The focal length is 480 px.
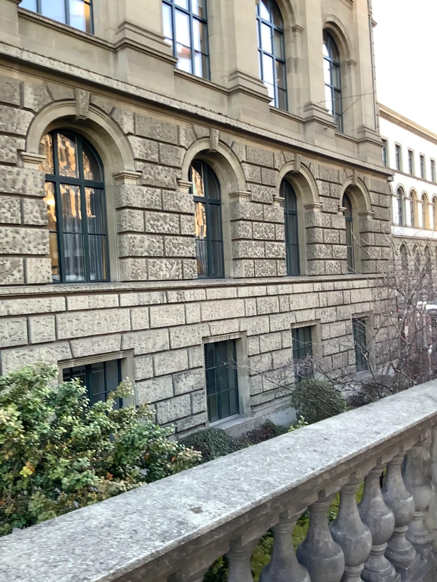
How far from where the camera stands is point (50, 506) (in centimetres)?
195

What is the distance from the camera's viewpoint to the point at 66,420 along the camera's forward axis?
2.19m

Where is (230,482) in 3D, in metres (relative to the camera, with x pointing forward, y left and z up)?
(1.51, -0.04, -0.62)

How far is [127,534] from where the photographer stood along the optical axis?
46.9 inches

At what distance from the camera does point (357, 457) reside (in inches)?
78.8

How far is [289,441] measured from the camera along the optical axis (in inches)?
75.5

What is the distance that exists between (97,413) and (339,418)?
1188mm

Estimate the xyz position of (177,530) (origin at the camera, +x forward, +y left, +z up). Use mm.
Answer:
(1234, 102, -629)

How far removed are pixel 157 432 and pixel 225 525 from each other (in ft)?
3.64

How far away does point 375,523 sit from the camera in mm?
2396

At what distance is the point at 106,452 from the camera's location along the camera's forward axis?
2273 mm

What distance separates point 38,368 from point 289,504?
49.7 inches

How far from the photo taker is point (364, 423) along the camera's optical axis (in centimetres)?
221

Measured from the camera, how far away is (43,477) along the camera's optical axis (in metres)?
2.01

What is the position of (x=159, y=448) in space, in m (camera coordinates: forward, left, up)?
(2.44, 0.30, -0.83)
